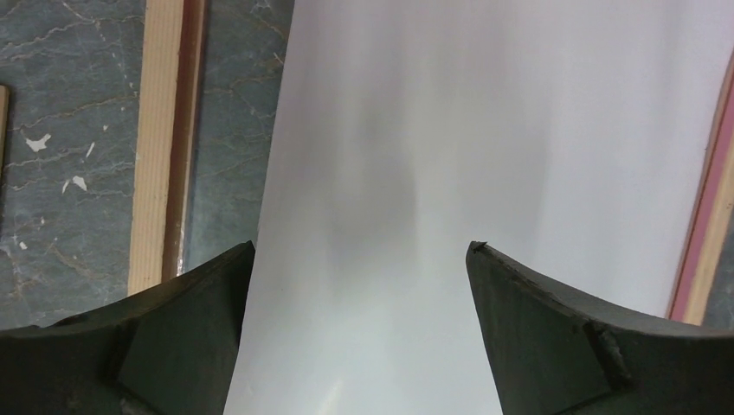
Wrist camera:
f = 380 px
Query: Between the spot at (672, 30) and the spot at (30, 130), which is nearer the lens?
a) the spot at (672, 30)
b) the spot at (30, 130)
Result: b) the spot at (30, 130)
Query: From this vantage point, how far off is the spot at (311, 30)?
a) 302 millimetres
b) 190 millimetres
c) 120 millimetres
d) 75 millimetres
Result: b) 190 millimetres
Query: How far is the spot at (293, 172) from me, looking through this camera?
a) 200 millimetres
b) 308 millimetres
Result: a) 200 millimetres
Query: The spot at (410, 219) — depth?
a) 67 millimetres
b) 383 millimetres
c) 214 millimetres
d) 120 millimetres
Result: c) 214 millimetres
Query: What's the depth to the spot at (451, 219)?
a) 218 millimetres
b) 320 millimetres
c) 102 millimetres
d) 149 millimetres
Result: a) 218 millimetres
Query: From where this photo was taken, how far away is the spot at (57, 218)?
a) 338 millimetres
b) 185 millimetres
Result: b) 185 millimetres
